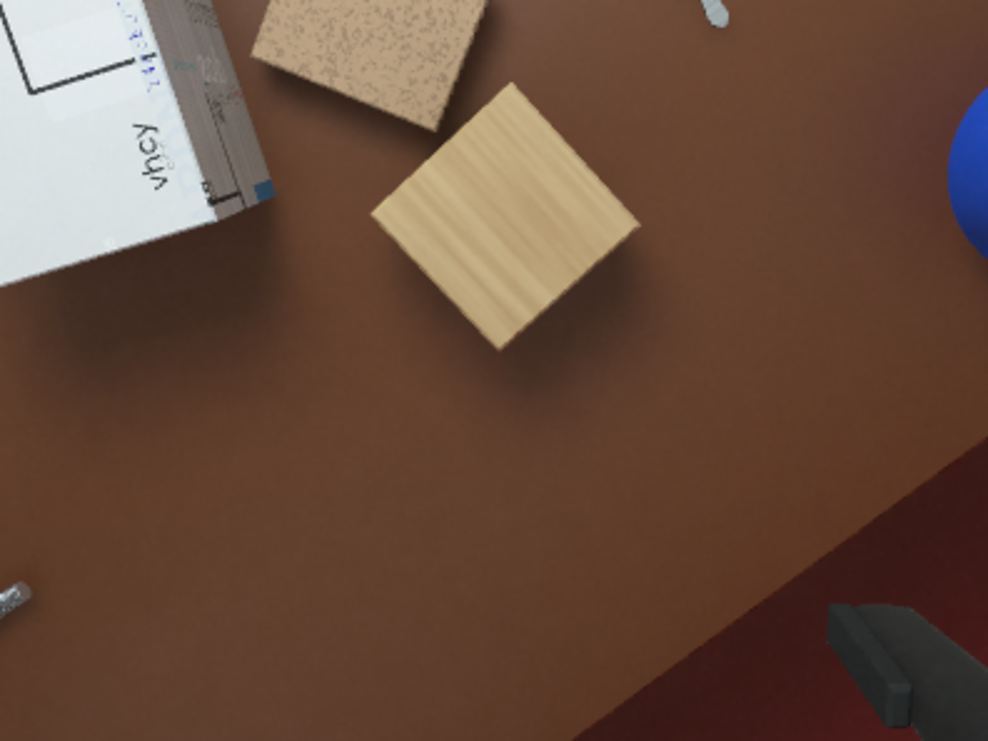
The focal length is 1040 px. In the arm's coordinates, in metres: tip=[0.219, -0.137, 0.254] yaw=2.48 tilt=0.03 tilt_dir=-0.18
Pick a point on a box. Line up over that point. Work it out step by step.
Box: pixel (370, 21)
Spot straight below the gripper: (451, 280)
Error right in the image ≈ -0.028 m
Error up in the image ≈ 0.082 m
Image right, in the arm's axes = (cos(yaw), sin(yaw)) = (cos(2.48), sin(2.48)) = (-0.789, 0.614)
Image up, in the arm's axes = (-sin(yaw), cos(yaw)) = (-0.614, -0.789)
Move = error right × image right + error up × image up = -0.028 × (-0.789, 0.614) + 0.082 × (-0.614, -0.789) = (-0.028, -0.082) m
New position = tip + move = (0.219, -0.137) + (-0.028, -0.082) = (0.191, -0.219) m
Distance to move = √((-0.028)² + (-0.082)²) = 0.087 m
Lined up already (within 0.02 m)? 0.087 ≥ 0.02, so no
